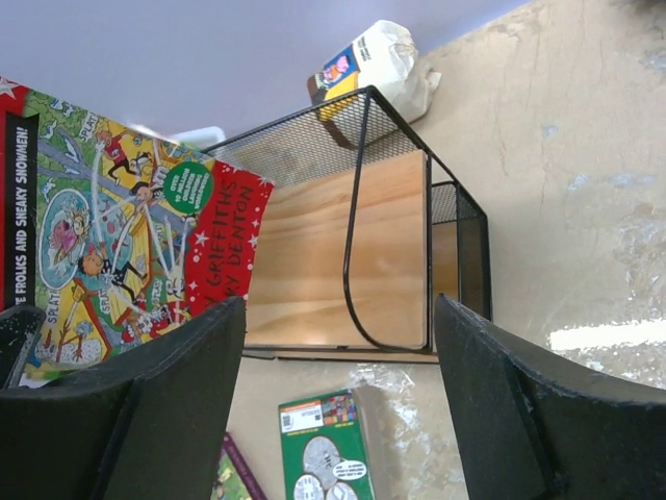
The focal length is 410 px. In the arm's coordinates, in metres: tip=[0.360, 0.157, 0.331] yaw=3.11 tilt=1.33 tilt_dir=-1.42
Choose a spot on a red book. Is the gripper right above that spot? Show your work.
Red book: at (130, 229)
Where the gripper would land: (535, 378)
Gap right in the image ~ -0.124 m
Gap up in the image ~ 0.058 m
Image right, in the arm's axes = (cos(yaw), sin(yaw)) = (cos(3.11), sin(3.11)) = (-1.000, 0.032)
Image up, in the arm's axes = (-sin(yaw), cos(yaw)) = (-0.032, -1.000)
Move = gap right * image right + gap up * image up = -0.124 * (-1.000, 0.032) + 0.058 * (-0.032, -1.000) = (0.122, -0.062) m
Goal = tip + move = (0.360, 0.157) + (0.122, -0.062) = (0.482, 0.095) m
Length of the move = sqrt(0.122**2 + (-0.062)**2) = 0.137 m
Lined up (within 0.02 m)? 0.137 >= 0.02, so no
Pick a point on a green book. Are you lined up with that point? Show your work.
Green book: at (331, 440)
Where the gripper would land: (535, 378)
Gap right in the image ~ -0.219 m
Gap up in the image ~ -0.055 m
Image right, in the arm's axes = (cos(yaw), sin(yaw)) = (cos(3.11), sin(3.11)) = (-1.000, 0.032)
Image up, in the arm's axes = (-sin(yaw), cos(yaw)) = (-0.032, -1.000)
Move = gap right * image right + gap up * image up = -0.219 * (-1.000, 0.032) + (-0.055) * (-0.032, -1.000) = (0.221, 0.048) m
Goal = tip + move = (0.360, 0.157) + (0.221, 0.048) = (0.581, 0.205) m
Length of the move = sqrt(0.221**2 + 0.048**2) = 0.226 m
Lined up (within 0.02 m)? 0.226 >= 0.02, so no
